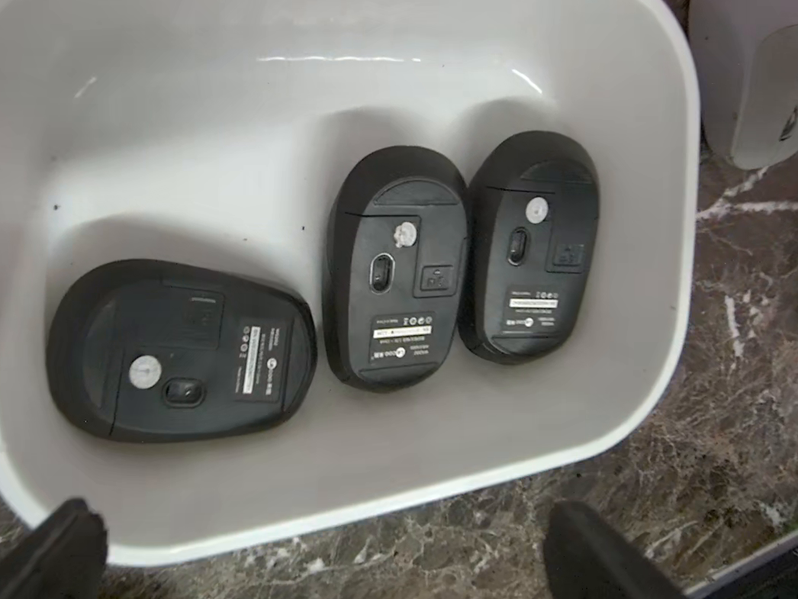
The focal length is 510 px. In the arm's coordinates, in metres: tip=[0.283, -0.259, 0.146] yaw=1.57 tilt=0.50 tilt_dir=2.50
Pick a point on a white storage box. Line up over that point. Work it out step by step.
White storage box: pixel (164, 80)
Going straight down, the gripper lands at: (242, 365)
Offset right in the picture ≈ -0.025 m
Offset up in the picture ≈ 0.098 m
Picture right, in the arm's axes = (cos(yaw), sin(yaw)) = (cos(1.57), sin(1.57)) = (0.001, 1.000)
Picture up, in the arm's axes = (-sin(yaw), cos(yaw)) = (-1.000, 0.001)
Move = offset right × picture right + offset up × picture up = -0.025 × (0.001, 1.000) + 0.098 × (-1.000, 0.001) = (-0.098, -0.025) m
Target = tip + move = (0.283, -0.259) + (-0.098, -0.025) = (0.185, -0.284) m
Length of the move = √((-0.098)² + (-0.025)²) = 0.101 m
Already lined up (within 0.02 m)? 0.101 ≥ 0.02, so no
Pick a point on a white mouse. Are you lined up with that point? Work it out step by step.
White mouse: pixel (765, 49)
Going straight down, the gripper lands at: (242, 365)
Offset right in the picture ≈ 0.239 m
Offset up in the picture ≈ 0.120 m
Picture right, in the arm's axes = (cos(yaw), sin(yaw)) = (cos(1.57), sin(1.57)) = (0.001, 1.000)
Picture up, in the arm's axes = (-sin(yaw), cos(yaw)) = (-1.000, 0.001)
Move = offset right × picture right + offset up × picture up = 0.239 × (0.001, 1.000) + 0.120 × (-1.000, 0.001) = (-0.120, 0.239) m
Target = tip + move = (0.283, -0.259) + (-0.120, 0.239) = (0.163, -0.020) m
Length of the move = √((-0.120)² + 0.239²) = 0.267 m
Lined up (within 0.02 m)? 0.267 ≥ 0.02, so no
